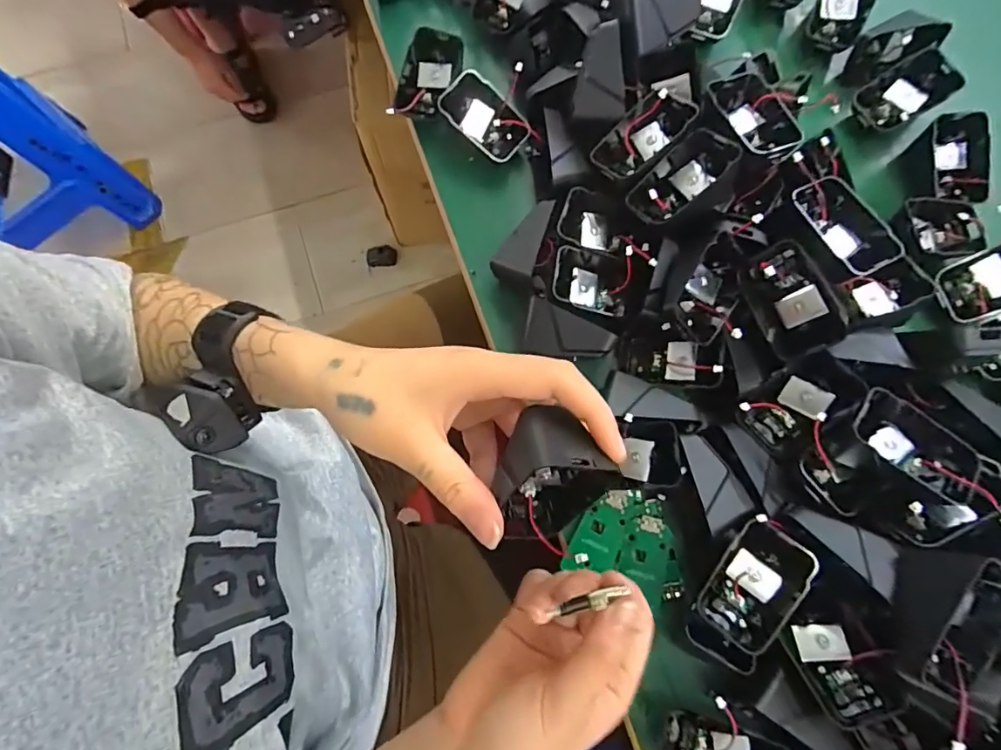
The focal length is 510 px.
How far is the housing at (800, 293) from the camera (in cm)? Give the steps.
Opposite edges: (765, 249), (819, 348)
Real size ≈ 7.1 cm
Apparent size = √((819 − 765)² + (348 − 249)²) = 113 px
Distance = focal length × real size ÷ apparent size = 510 × 7.1 ÷ 113 = 32.0 cm
